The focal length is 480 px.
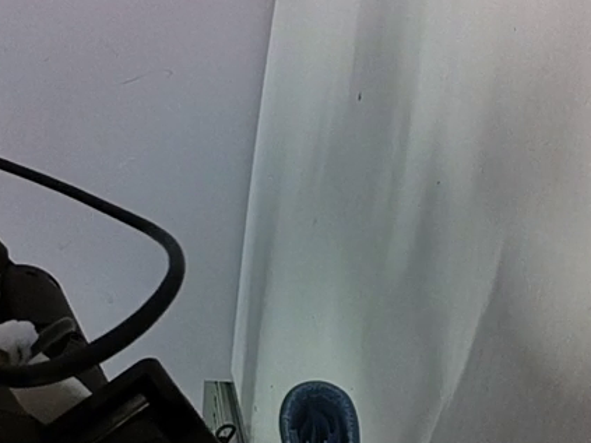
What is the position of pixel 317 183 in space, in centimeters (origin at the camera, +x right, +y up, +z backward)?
(1.3, 2.3, -29.0)

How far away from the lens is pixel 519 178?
0.112 meters

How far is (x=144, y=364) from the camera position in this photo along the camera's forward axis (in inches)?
5.34

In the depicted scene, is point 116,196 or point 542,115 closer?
point 542,115

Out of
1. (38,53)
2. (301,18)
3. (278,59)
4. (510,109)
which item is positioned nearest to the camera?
(510,109)

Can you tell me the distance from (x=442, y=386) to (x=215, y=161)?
477 mm

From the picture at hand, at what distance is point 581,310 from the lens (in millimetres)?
86

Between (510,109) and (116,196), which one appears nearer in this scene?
(510,109)

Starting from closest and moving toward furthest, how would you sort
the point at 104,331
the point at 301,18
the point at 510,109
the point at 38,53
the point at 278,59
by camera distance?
the point at 510,109
the point at 301,18
the point at 278,59
the point at 38,53
the point at 104,331

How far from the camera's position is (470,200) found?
13.2 centimetres

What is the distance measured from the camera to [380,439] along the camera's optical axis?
17.2 centimetres

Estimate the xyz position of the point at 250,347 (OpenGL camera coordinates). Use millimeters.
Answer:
(-46, -129, -480)

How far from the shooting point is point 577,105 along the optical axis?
0.092 m

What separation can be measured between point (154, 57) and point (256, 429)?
42.8 centimetres

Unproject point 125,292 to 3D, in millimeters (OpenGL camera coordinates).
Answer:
(-217, -88, -581)

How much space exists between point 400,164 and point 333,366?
0.112m

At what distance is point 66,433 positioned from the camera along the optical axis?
0.120 m

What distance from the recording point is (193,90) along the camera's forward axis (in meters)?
0.553

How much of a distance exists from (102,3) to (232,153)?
25.0 centimetres

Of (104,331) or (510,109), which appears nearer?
(510,109)

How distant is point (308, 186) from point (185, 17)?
0.346 metres

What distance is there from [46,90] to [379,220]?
0.490 m

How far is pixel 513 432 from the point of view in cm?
10.0
